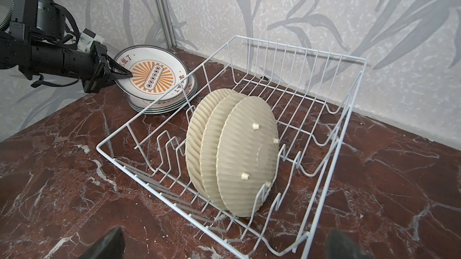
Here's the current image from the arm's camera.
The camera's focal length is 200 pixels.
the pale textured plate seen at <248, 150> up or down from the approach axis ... down
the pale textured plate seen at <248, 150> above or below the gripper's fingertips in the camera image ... above
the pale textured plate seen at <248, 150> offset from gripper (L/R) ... 3.5cm right
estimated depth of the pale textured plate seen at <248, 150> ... 29.8cm
